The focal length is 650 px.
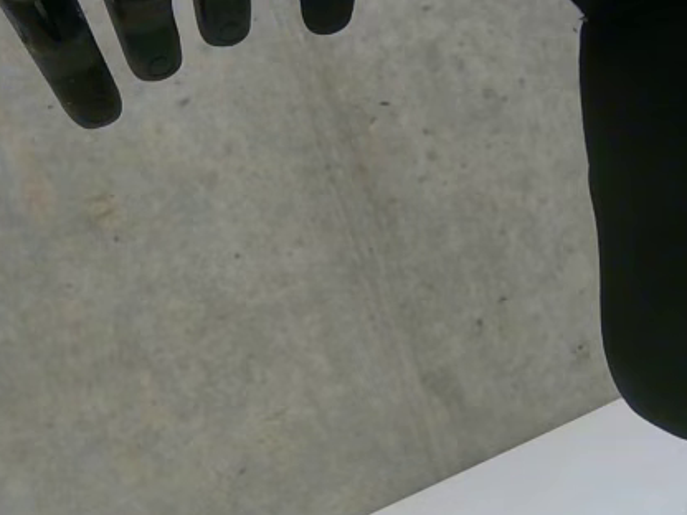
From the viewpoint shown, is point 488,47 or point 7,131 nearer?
point 7,131

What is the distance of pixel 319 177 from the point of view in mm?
715

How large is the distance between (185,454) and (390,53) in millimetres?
493

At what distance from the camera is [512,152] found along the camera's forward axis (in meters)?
0.77

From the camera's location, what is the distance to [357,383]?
0.71 metres

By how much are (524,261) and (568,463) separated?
0.23 m

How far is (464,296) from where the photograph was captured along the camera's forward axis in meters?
0.75

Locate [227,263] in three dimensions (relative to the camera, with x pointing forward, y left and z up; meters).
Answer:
(0.689, 0.123, -0.007)

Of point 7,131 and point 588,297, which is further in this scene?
point 588,297

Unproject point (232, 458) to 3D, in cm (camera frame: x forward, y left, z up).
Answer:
(67.9, 11.8, -21.3)

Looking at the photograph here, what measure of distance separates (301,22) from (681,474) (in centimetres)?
58.7

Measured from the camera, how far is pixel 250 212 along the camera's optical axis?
69.7 cm

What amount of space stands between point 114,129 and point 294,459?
0.40 metres

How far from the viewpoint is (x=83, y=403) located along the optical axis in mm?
650

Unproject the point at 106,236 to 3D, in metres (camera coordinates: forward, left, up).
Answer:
(0.664, 0.241, 0.021)

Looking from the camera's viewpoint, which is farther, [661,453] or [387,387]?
[387,387]

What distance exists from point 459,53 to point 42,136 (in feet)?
1.52

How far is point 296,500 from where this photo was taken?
0.69m

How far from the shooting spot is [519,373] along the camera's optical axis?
0.76m

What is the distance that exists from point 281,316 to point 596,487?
354 millimetres

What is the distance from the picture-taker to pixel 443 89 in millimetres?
752
